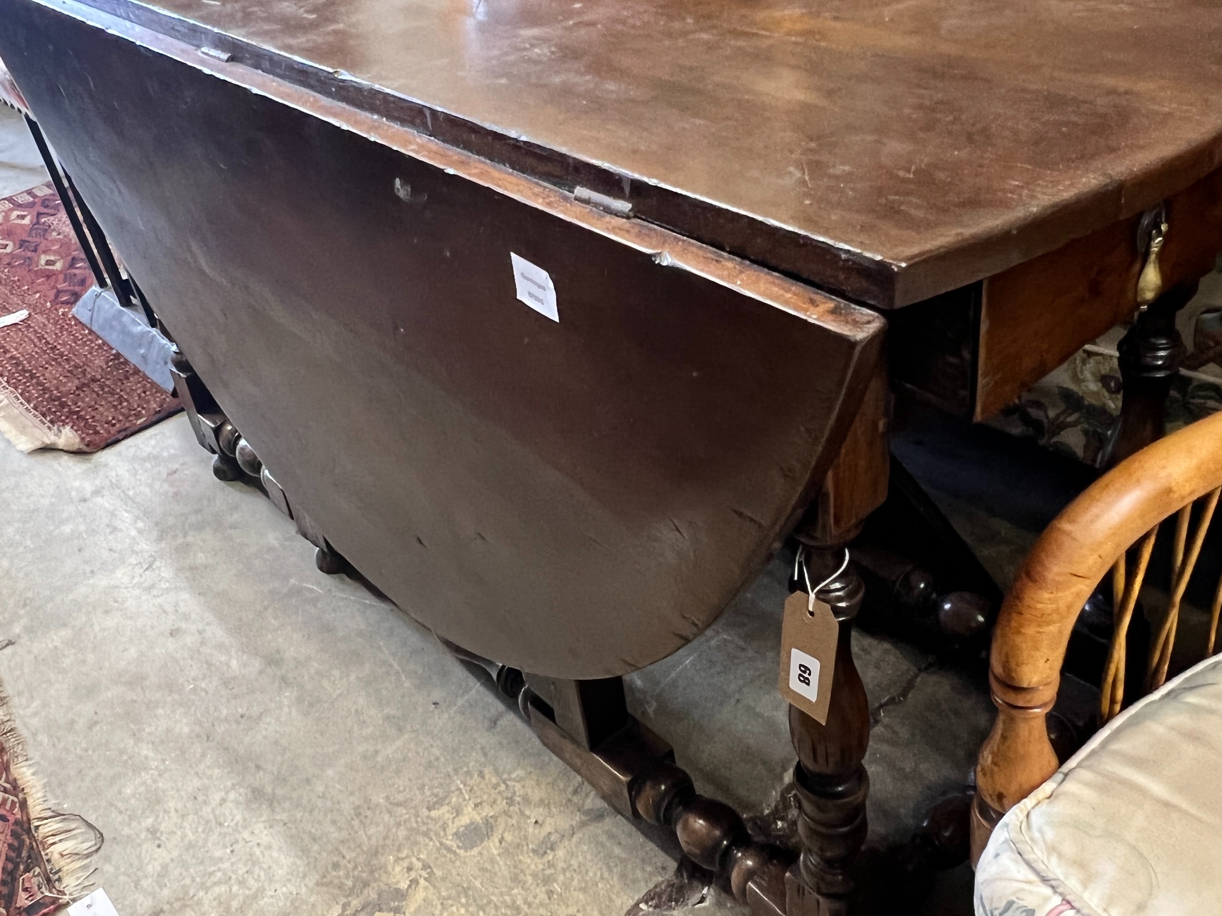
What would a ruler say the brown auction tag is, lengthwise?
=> Probably 0.11 m.
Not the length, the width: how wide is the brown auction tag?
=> Approximately 0.05 m.
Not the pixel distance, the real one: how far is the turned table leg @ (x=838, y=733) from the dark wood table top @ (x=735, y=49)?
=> They're about 0.65 m apart.
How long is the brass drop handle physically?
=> 0.08 m end to end.
